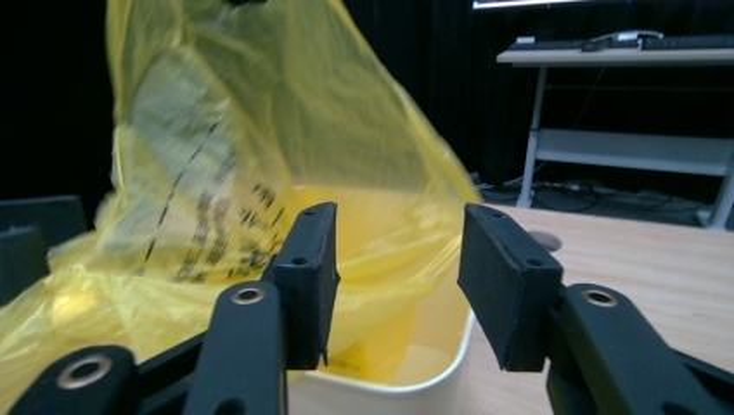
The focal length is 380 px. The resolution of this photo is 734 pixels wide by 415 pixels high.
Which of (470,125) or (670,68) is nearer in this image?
(670,68)

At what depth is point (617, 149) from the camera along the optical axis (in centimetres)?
161.8

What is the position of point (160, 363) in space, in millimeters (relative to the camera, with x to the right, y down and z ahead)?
(-34, 26, 61)

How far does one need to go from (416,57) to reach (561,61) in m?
0.82

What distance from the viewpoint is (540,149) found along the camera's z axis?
173.3 centimetres

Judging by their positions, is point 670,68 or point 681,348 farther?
point 670,68

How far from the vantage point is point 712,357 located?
0.29m

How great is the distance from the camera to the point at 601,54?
1.21 m

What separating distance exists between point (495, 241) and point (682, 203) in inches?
86.60

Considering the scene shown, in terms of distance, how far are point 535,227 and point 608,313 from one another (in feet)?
1.49

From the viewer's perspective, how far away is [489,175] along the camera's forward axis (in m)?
2.04

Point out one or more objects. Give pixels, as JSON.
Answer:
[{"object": "bag", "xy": [241, 156]}]

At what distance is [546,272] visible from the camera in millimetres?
70

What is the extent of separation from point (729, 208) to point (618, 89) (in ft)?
2.07

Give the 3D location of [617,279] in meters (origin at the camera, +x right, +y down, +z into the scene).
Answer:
(0.256, 0.074, 0.381)

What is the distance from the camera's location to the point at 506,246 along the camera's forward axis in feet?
0.26

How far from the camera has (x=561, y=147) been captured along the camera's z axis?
170.2 centimetres

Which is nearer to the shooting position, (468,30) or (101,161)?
(101,161)
